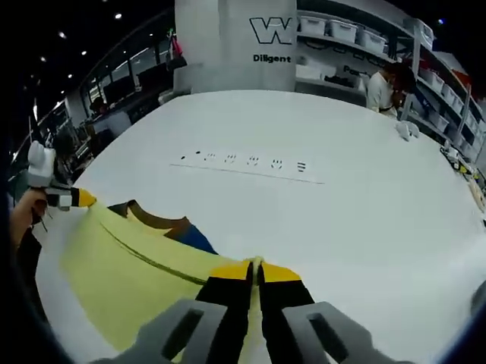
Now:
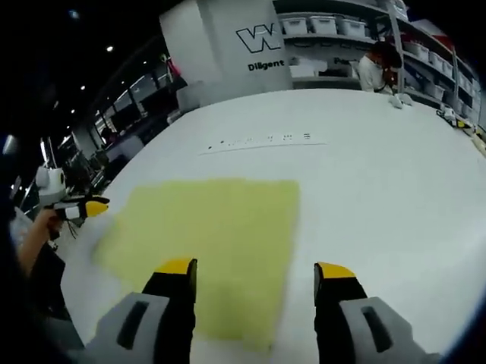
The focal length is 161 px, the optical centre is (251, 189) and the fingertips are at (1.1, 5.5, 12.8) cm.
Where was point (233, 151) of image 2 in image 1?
[208, 170]
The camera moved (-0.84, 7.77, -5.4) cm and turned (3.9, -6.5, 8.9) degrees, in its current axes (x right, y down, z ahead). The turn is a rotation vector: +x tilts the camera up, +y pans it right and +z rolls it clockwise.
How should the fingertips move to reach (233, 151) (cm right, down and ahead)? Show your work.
Match in image 1: (208, 170)
Lens distortion: small
Corrected for the turn = (208, 170) rotated by (-3.9, 6.5, -8.9) degrees = (226, 187)
Shift in y = 187 − 151 = 36 px
Pixels from centre = 187 − 189 = -2 px
Depth = (focal length × move down − pixels from centre × move ahead) / shift = (161 × 7.77 − (-2) × (-5.4)) / 36 = (1250.97 − 10.8) / 36 = 1240.17 / 36 = 34.4 cm
Right of the camera ≈ -4.1 cm
Down from the camera ≈ -8.5 cm
Offset = (right, down, depth) − fingertips = (-4.1, -8.5, 34.4) − (1.1, 5.5, 12.8) = (-5.2, -14.0, 21.6) cm
If I closed now, would that point be between the fingertips? no
